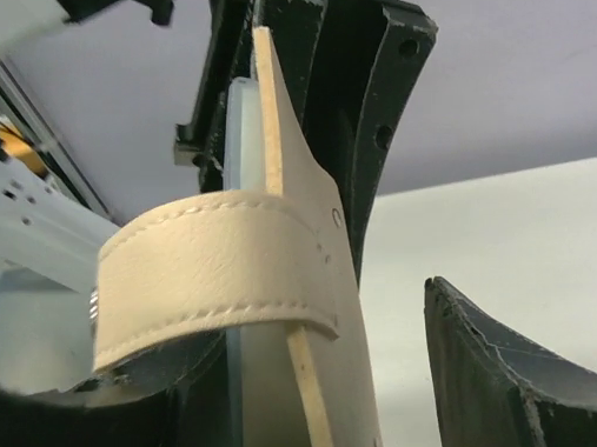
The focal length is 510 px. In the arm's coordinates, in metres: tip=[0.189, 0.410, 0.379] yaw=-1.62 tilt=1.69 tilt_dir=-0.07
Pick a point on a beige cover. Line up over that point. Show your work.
Beige cover: at (233, 259)
Where the gripper would land: below the picture
Offset right in the picture ≈ -0.007 m
Offset up in the picture ≈ -0.043 m, after correcting for the viewing angle (in raw pixels, the point is above the landing spot)
Picture right, in the arm's axes = (cos(yaw), sin(yaw)) = (cos(-1.62), sin(-1.62)) = (-0.049, -0.999)
Picture up, in the arm's axes = (-sin(yaw), cos(yaw)) = (0.999, -0.049)
Move = offset right × picture right + offset up × picture up = -0.007 × (-0.049, -0.999) + (-0.043) × (0.999, -0.049) = (-0.043, 0.009) m
New position = tip + move = (0.189, 0.410) + (-0.043, 0.009) = (0.146, 0.419) m
Length of the move = √((-0.043)² + 0.009²) = 0.044 m
Already lined up (within 0.02 m)? 0.044 ≥ 0.02, so no
